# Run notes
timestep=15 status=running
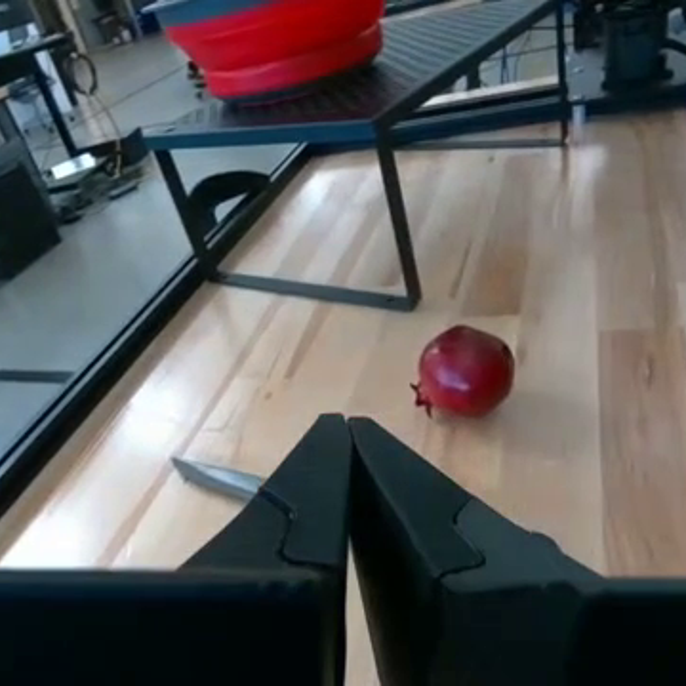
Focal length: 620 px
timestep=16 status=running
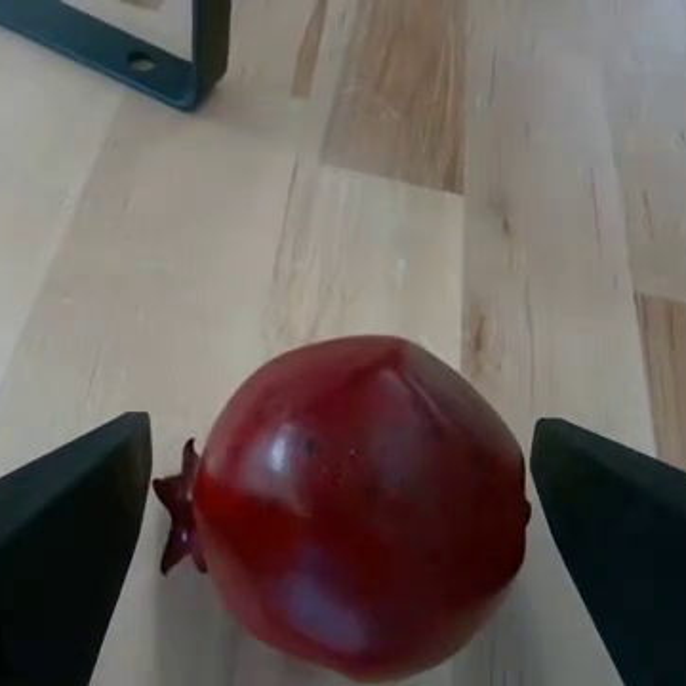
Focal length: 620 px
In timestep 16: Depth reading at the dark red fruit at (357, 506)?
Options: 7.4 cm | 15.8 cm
7.4 cm
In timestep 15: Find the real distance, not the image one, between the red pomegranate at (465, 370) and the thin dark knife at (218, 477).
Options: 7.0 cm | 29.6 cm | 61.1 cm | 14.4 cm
14.4 cm
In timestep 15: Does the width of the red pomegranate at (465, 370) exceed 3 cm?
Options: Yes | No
Yes
